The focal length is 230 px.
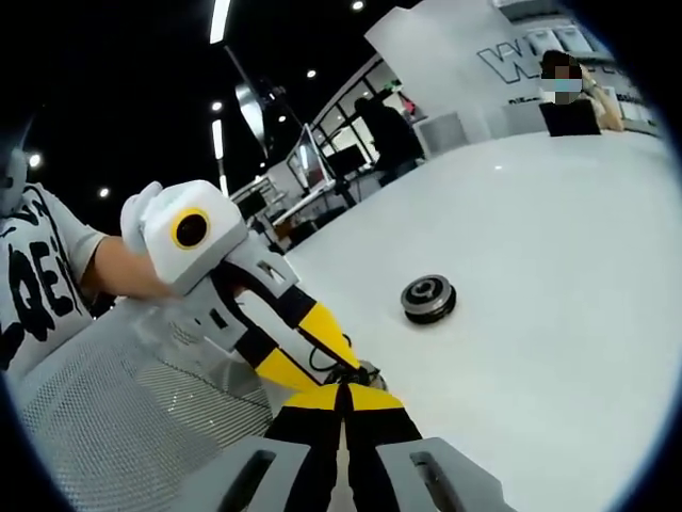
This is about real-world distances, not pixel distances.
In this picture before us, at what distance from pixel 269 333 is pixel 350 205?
73.3cm

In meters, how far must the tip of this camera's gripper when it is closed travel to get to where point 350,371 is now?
0.007

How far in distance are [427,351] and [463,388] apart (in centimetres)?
4.1

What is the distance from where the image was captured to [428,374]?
123mm

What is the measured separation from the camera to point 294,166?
4.205 m

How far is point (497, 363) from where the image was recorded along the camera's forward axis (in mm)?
101

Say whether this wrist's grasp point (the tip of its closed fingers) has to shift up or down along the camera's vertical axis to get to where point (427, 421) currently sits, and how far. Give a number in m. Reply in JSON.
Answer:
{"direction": "down", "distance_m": 0.020}

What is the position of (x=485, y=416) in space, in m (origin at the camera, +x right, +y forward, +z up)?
(0.072, 0.080, -0.074)

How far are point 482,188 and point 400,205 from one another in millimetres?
198

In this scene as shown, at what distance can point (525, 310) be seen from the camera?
11.4 cm

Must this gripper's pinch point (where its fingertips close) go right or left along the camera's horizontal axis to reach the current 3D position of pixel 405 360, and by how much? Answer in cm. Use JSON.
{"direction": "right", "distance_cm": 3.9}

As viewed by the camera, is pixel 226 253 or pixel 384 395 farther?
pixel 226 253

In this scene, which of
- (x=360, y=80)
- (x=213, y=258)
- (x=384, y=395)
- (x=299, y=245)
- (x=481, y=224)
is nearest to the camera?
(x=384, y=395)

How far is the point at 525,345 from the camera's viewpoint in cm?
9.7

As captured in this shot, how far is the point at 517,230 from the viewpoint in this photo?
0.610ft

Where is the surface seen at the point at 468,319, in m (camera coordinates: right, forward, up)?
(0.089, 0.142, -0.035)

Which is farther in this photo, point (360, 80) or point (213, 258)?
point (360, 80)

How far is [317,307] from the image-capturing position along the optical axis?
0.466 feet

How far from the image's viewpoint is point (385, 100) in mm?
2687

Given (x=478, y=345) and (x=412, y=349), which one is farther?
(x=412, y=349)

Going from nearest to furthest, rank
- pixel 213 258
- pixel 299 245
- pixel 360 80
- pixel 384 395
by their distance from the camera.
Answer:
1. pixel 384 395
2. pixel 213 258
3. pixel 299 245
4. pixel 360 80

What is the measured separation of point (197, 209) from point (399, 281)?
0.646 feet

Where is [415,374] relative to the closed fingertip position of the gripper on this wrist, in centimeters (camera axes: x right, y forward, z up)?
(4.2, 0.3, -0.5)

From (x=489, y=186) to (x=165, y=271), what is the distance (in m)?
0.462

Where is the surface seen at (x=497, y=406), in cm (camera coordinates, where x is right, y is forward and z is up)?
(7.9, 8.0, -7.0)

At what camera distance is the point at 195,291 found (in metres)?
0.144

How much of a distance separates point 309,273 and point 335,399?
0.331 m
